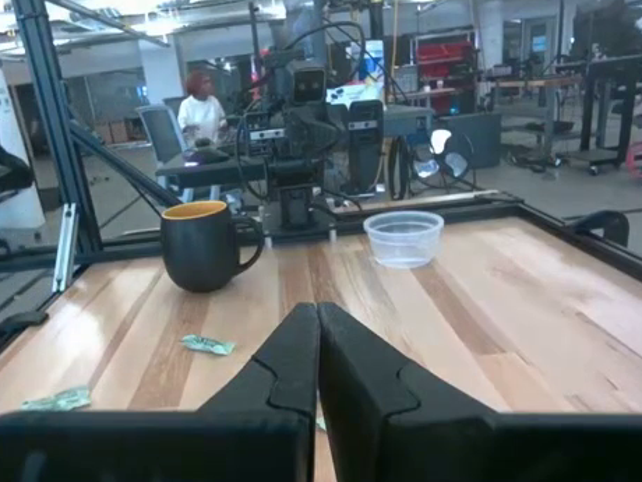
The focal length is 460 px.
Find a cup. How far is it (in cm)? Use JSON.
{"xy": [197, 229], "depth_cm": 57.7}
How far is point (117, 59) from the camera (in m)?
3.866
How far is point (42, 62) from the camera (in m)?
0.685
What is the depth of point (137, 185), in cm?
77.7
